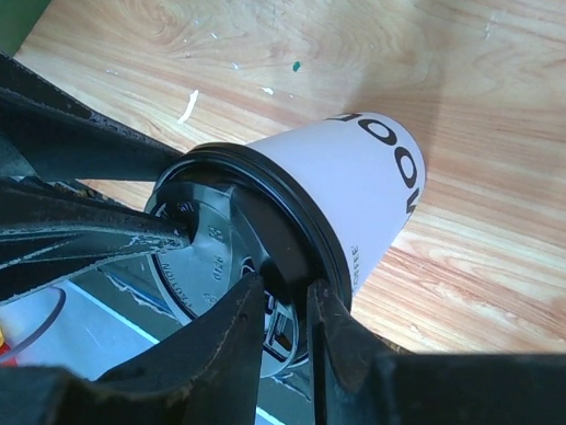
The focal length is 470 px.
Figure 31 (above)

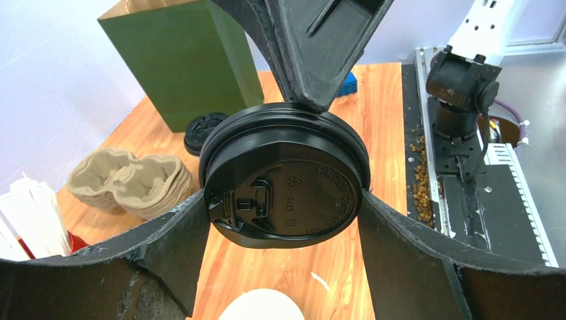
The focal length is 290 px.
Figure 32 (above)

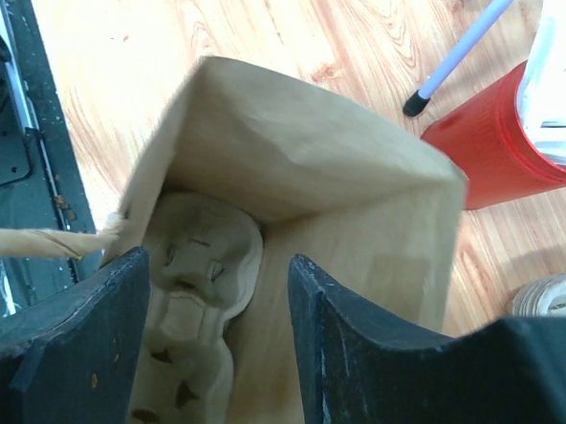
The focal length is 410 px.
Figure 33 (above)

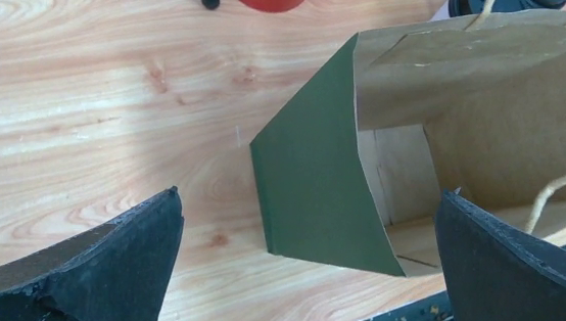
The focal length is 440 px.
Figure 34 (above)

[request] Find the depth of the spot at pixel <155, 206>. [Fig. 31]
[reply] It's roughly 17.3 cm from the lens.
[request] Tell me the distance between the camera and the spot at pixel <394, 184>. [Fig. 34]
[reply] I'd say 48.4 cm.
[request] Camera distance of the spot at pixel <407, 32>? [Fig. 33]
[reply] It's 48.3 cm away.
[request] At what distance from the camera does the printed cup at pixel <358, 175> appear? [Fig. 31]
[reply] 17.8 cm.
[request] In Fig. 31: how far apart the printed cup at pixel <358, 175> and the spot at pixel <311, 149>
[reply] About 2.1 cm, straight-line.
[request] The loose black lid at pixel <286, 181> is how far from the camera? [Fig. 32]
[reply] Roughly 13.0 cm from the viewpoint.
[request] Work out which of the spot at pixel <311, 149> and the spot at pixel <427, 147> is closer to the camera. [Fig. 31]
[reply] The spot at pixel <311, 149> is closest.
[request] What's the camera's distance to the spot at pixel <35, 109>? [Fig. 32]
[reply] Maybe 58.2 cm.
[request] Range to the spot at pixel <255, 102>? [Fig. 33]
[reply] I'd estimate 16.2 cm.
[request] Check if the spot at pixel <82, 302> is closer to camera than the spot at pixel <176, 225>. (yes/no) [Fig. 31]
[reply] No.
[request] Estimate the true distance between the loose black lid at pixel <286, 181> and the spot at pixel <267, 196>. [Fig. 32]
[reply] ~1.2 cm
